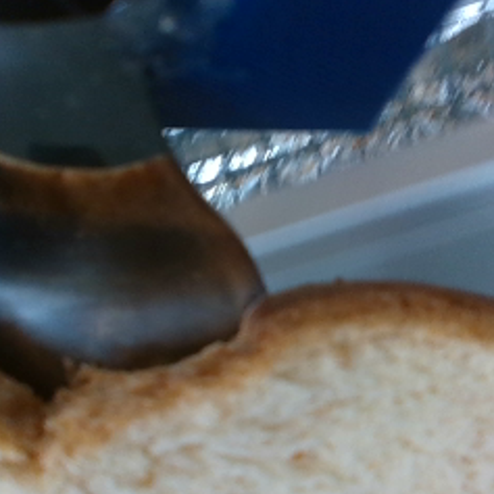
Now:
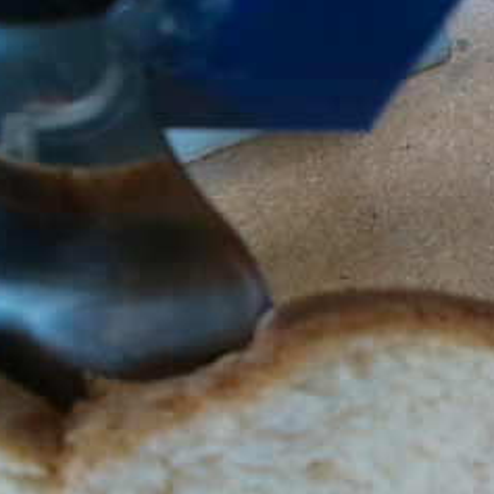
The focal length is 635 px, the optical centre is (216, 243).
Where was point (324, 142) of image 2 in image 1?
out of view
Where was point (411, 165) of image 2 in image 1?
out of view
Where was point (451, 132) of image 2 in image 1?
out of view
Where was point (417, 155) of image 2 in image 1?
out of view
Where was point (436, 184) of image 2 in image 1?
out of view
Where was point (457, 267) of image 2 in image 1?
out of view
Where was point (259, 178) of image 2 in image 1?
out of view
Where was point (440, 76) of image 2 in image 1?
out of view
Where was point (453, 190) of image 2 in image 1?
out of view
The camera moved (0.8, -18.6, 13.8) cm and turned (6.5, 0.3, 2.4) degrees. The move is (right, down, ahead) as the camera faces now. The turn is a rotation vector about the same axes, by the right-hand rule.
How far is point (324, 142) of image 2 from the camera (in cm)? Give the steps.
In image 1: out of view, so can't triangulate
Estimated depth ≈ 21.7 cm
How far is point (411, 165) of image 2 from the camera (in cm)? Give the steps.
In image 1: out of view, so can't triangulate
Estimated depth ≈ 21.6 cm
